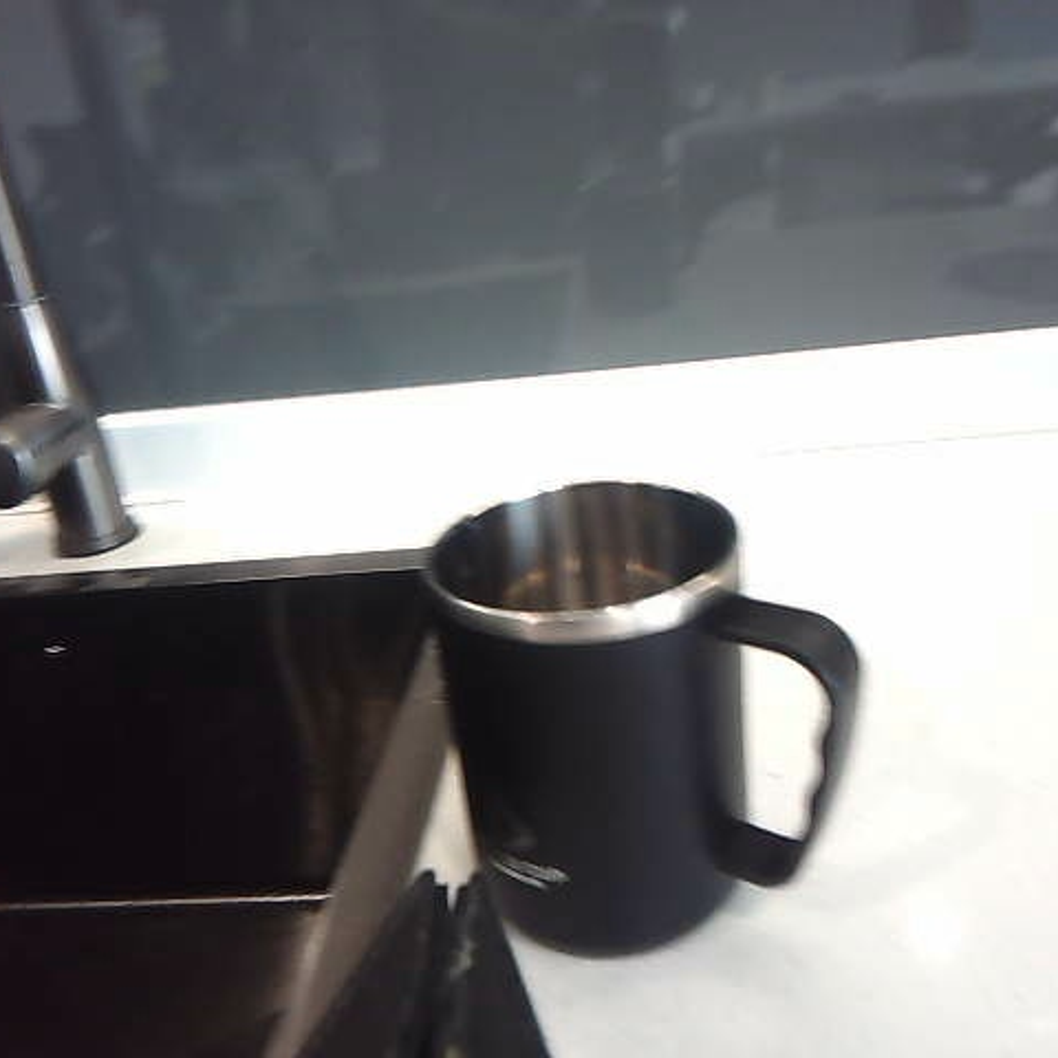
<question>Assuming the axes x forward, y left, z up, what is the location of the mug in centimeters relative to the camera?</question>
<answer>[22.8, -1.0, -2.1]</answer>
<question>In centimeters, what is the displacement from the camera's optical center to the faucet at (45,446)? Use the axes x forward, y left, z up.</question>
<answer>[52.9, 26.5, 4.2]</answer>
